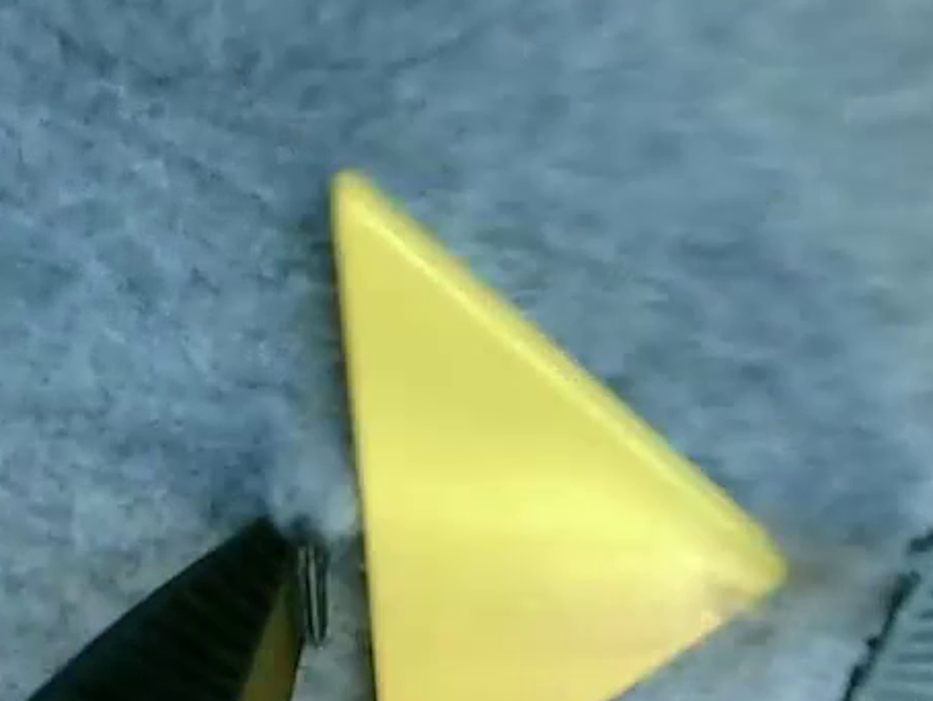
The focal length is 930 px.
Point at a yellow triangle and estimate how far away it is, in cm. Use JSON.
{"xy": [551, 551], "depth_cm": 10.9}
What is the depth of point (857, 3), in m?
0.085
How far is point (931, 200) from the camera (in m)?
0.093
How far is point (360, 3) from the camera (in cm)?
8.7
